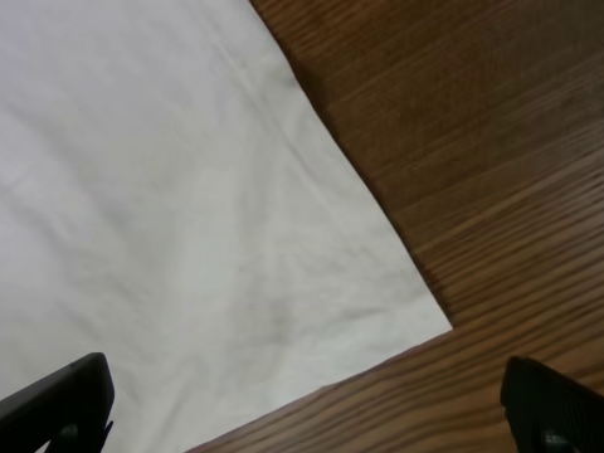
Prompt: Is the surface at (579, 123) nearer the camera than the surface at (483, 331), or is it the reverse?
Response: The surface at (579, 123).

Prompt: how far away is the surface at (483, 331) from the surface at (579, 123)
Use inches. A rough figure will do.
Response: 5 inches.

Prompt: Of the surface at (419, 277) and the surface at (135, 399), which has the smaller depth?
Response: The surface at (419, 277).

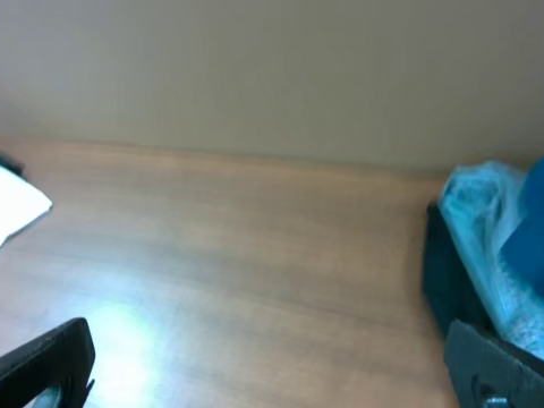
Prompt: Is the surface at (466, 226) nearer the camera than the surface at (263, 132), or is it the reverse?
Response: The surface at (466, 226).

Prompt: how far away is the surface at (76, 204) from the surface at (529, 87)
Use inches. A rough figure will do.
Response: 25 inches.

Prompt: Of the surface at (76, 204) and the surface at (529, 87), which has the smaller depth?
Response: The surface at (529, 87).

